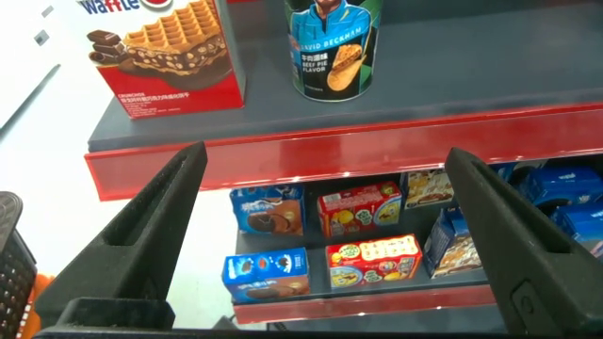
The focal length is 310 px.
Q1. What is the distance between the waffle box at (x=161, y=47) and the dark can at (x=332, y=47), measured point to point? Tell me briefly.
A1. roughly 4.5 inches

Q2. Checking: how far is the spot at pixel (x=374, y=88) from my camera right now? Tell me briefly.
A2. That's 9.9 inches.

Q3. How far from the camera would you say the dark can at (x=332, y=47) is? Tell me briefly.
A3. Roughly 8.2 inches from the viewpoint.

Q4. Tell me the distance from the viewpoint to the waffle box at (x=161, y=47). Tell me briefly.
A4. 8.1 inches, roughly.

